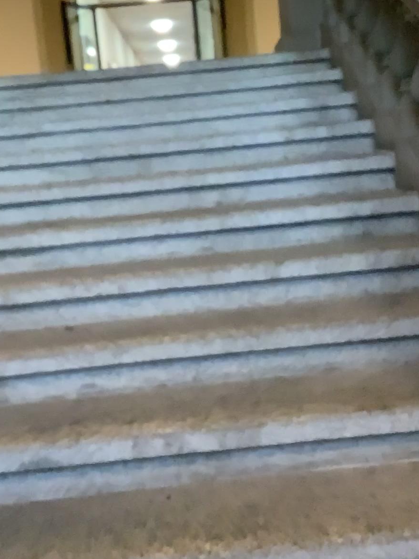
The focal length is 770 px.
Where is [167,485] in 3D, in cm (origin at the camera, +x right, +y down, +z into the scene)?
(-10, 51, 196)

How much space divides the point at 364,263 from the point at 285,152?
3.10 feet

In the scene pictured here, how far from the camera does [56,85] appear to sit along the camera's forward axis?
4.31 metres

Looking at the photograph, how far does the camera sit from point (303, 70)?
421cm

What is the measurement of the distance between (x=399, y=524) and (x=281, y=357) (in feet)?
2.22

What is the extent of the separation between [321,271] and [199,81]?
186cm

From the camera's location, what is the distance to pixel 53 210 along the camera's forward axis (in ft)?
10.2

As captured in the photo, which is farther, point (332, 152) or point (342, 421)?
point (332, 152)

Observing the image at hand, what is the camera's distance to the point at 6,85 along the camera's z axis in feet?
14.3

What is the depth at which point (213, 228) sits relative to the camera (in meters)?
2.94

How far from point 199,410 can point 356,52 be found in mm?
2551

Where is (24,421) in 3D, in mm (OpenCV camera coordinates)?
(-497, 379, 2111)

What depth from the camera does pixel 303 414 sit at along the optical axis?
2005 millimetres

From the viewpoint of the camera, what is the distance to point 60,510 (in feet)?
6.24

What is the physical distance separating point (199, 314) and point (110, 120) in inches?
66.5

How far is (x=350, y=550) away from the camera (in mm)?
1675

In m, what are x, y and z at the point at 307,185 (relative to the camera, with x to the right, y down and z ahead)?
(0.40, -0.39, 3.17)

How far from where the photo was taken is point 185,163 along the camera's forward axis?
11.1 feet

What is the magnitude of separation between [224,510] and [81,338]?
0.81 meters
